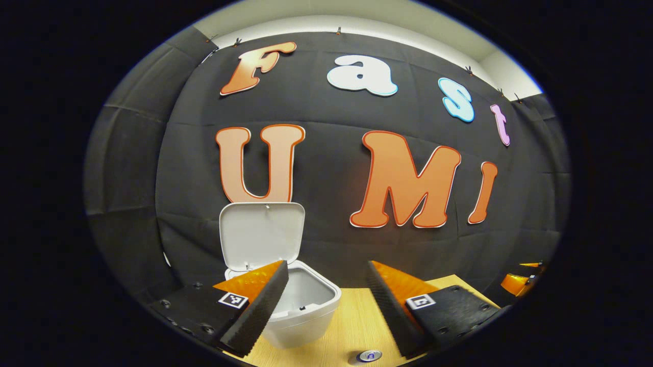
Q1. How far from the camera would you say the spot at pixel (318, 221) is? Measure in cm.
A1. About 47.7 cm.

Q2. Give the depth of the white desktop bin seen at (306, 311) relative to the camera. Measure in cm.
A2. About 21.5 cm.

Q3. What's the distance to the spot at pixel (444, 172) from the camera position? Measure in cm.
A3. About 42.9 cm.

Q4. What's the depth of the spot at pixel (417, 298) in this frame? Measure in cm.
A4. About 6.2 cm.

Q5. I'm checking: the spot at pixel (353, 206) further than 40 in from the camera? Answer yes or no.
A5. No.

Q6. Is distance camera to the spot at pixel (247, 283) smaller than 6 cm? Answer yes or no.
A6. No.

